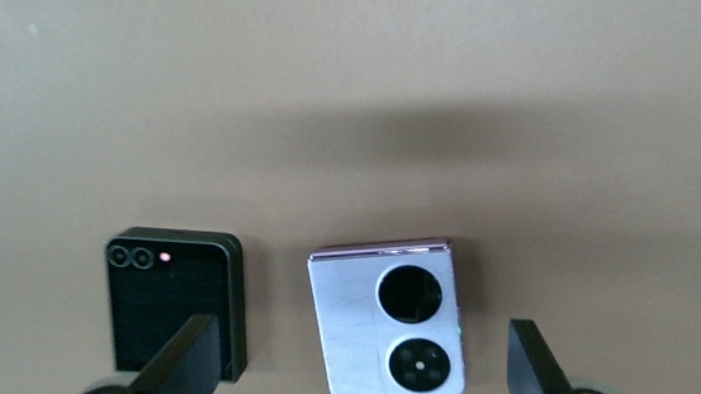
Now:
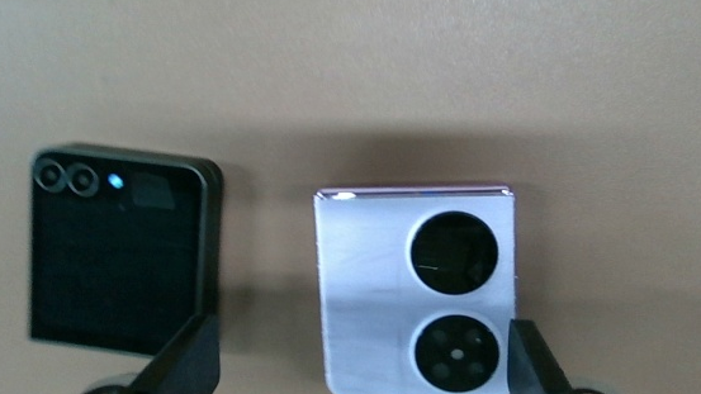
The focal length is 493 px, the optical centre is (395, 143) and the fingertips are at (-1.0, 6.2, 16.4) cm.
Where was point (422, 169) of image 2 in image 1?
[391, 228]
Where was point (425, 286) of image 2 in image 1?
[392, 319]
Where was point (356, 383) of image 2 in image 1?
[350, 389]
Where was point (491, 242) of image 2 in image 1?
[436, 285]
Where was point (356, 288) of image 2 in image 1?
[343, 322]
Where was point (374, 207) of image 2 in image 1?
[350, 265]
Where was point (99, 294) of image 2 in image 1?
[162, 337]
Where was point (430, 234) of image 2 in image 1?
[392, 282]
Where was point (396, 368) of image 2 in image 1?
[377, 377]
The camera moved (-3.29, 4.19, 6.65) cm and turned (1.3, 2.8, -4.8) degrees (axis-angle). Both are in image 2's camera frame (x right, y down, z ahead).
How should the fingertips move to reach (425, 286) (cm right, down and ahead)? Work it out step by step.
Same point in image 1: (392, 319)
Lens distortion: small
Without the rotation = (392, 319) rotated by (-1.3, -2.8, 4.8) degrees = (352, 330)
Shift in x = 352 - 425 = -73 px
Pixels from centre = 352 - 395 = -43 px
Depth = (focal length * move right - pixels from centre * move ahead) / shift = (493 * (-3.29) - (-43) * 6.65) / (-73) = (-1621.97 - (-285.95)) / (-73) = -1336.02 / (-73) = 18.3 cm
Right of the camera = (x - centre x) * depth / focal length = (425 - 395) * 18.3 / 493 = 1.1 cm
Down from the camera = (y - centre y) * depth / focal length = (286 - 143) * 18.3 / 493 = 5.3 cm
From the fingertips = (right, down, depth) - fingertips = (1.1, 5.3, 18.3) - (-1.0, 6.2, 16.4) = (2.1, -0.9, 1.9) cm
Would the fingertips close on that exact spot? no
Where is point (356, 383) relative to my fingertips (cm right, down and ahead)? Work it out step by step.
Same point in image 1: (350, 389)
Lens distortion: small
Without the rotation = (350, 389) rotated by (-1.3, -2.8, 4.8) degrees = (304, 399)
Shift in x = 304 - 356 = -52 px
Pixels from centre = 304 - 395 = -91 px
Depth = (focal length * move right - pixels from centre * move ahead) / shift = (493 * (-3.29) - (-91) * 6.65) / (-52) = (-1621.97 - (-605.15)) / (-52) = -1016.82 / (-52) = 19.6 cm
Right of the camera = (x - centre x) * depth / focal length = (356 - 395) * 19.6 / 493 = -1.6 cm
Down from the camera = (y - centre y) * depth / focal length = (383 - 143) * 19.6 / 493 = 9.5 cm
From the fingertips = (right, down, depth) - fingertips = (-1.6, 9.5, 19.6) - (-1.0, 6.2, 16.4) = (-0.6, 3.3, 3.2) cm
Would the fingertips close on that exact spot? no
